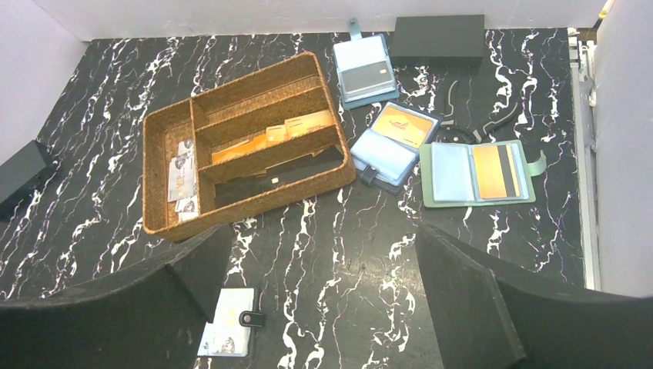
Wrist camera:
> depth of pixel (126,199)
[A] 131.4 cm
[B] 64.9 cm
B
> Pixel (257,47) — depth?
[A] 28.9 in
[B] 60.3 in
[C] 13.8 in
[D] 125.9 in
A
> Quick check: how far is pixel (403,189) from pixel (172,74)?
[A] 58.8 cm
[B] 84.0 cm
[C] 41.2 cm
A
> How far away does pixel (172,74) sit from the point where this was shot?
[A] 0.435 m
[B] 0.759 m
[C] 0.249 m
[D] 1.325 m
B
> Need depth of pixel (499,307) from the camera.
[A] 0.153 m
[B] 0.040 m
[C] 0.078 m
C
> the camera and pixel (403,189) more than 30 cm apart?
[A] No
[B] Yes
B
